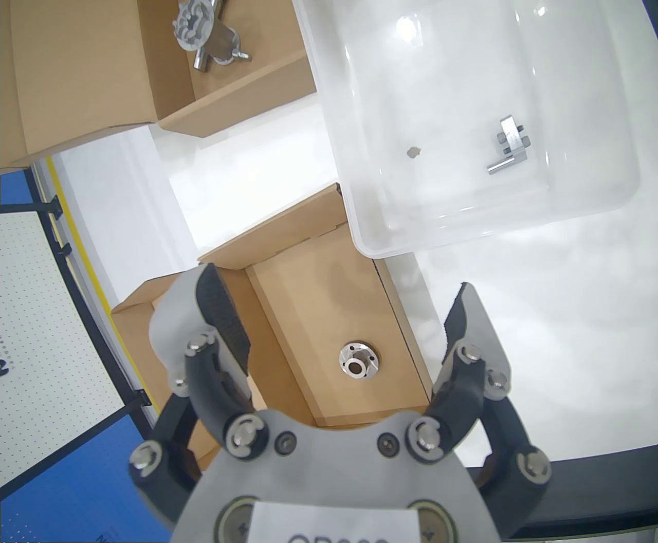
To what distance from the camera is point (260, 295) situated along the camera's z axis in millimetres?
368

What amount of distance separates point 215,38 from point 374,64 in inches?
7.41

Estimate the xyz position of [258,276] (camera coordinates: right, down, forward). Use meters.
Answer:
(-0.101, 0.006, 0.361)

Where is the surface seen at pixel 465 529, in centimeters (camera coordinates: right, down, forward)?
(2.8, 5.3, 4.5)

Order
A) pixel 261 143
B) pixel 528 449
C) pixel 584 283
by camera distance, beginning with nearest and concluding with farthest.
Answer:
1. pixel 528 449
2. pixel 584 283
3. pixel 261 143

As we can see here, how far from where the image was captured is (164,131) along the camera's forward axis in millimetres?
360

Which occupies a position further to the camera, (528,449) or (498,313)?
(498,313)

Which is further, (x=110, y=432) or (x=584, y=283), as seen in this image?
(x=110, y=432)

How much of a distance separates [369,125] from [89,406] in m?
1.76

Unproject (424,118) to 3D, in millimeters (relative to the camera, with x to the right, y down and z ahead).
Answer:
(100, -159, 247)

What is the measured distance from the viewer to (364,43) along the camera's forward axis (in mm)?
249

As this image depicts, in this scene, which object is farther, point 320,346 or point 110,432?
point 110,432

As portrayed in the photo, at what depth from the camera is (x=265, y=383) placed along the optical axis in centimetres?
33.5

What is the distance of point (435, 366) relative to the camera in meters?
0.31

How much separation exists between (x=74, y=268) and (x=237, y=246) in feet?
5.45

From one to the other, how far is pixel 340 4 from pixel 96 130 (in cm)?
32.4

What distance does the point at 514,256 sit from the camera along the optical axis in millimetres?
251

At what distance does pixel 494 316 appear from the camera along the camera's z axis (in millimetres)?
271

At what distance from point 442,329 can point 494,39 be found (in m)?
0.30

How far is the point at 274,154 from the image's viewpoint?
0.31 m

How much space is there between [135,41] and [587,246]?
0.55 metres

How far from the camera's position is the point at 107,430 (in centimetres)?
116.1

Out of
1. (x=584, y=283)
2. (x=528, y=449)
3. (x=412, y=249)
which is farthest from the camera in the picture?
(x=584, y=283)
